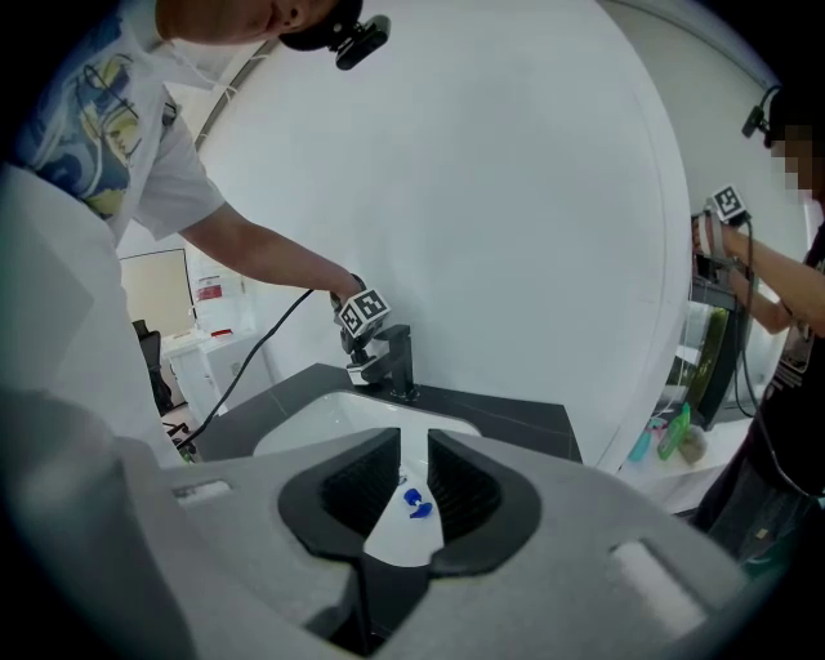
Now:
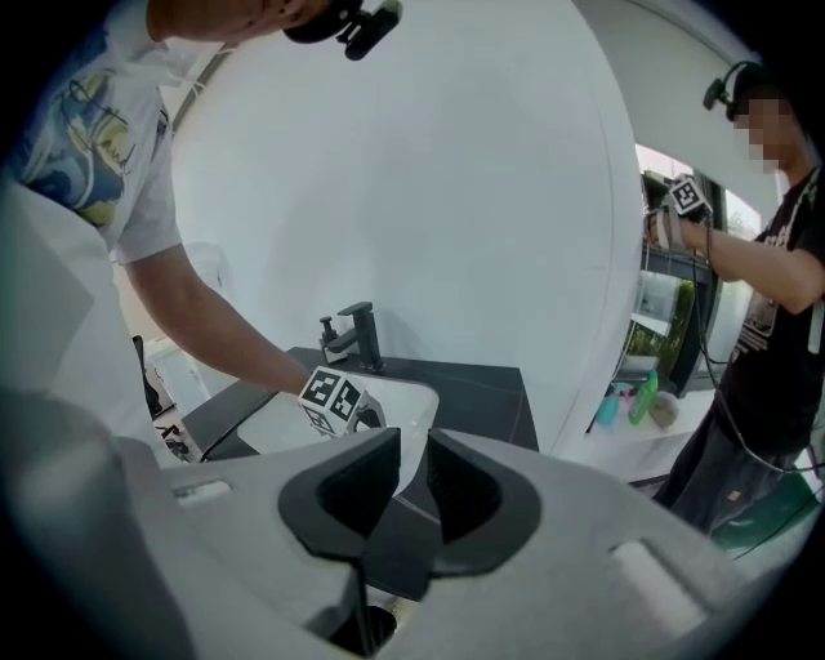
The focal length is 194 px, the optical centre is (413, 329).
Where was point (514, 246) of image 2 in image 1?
[571, 275]
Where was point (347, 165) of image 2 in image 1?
[388, 172]
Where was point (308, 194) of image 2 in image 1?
[343, 201]
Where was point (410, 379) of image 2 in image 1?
[446, 413]
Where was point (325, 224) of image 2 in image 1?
[360, 236]
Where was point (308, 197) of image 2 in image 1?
[342, 205]
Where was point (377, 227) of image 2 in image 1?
[419, 243]
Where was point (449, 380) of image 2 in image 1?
[490, 417]
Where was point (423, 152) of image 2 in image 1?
[475, 163]
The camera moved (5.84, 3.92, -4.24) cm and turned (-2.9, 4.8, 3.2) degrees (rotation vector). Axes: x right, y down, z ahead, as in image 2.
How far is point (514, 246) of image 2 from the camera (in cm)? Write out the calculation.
Match in image 1: (571, 275)
Lens distortion: too large to triangulate
Estimated depth ≈ 37.8 cm
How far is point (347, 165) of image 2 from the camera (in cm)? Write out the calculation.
Match in image 1: (388, 172)
Lens distortion: too large to triangulate
Estimated depth ≈ 40.6 cm
